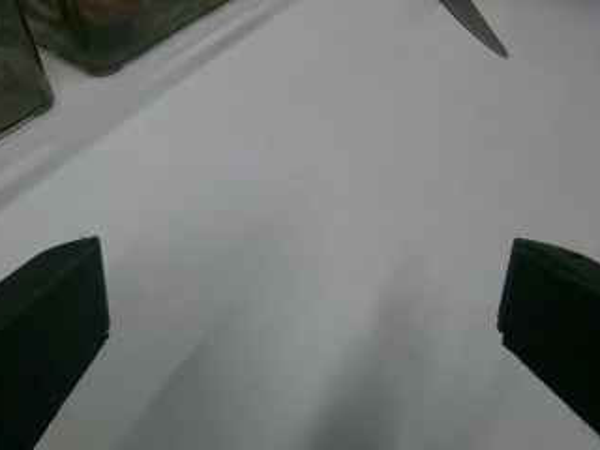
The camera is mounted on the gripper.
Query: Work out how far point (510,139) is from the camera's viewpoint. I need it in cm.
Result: 21.0 cm
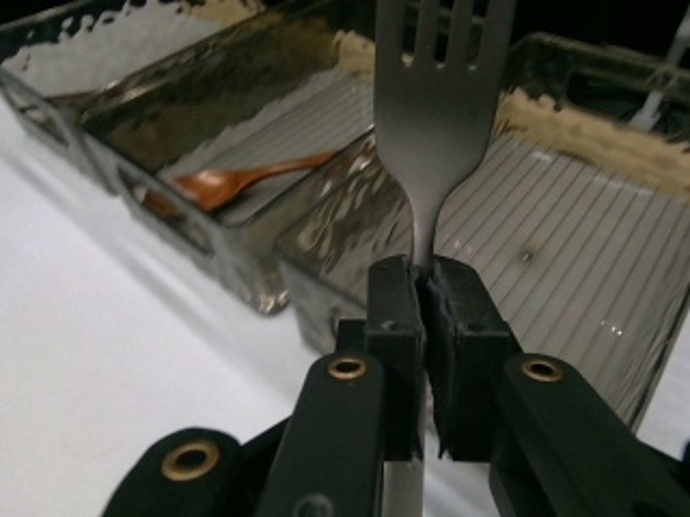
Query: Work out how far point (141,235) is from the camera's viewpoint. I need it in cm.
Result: 32.8 cm
